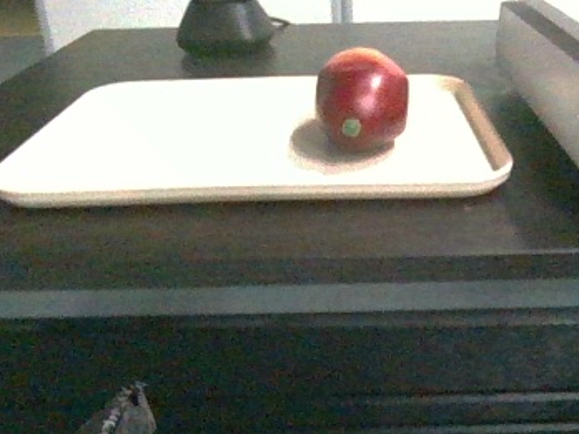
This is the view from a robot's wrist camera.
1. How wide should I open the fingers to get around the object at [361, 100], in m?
0.057 m.
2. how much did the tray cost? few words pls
Can't tell from the photo
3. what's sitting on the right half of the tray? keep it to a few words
A red apple with a sticker
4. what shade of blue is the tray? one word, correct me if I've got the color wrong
White
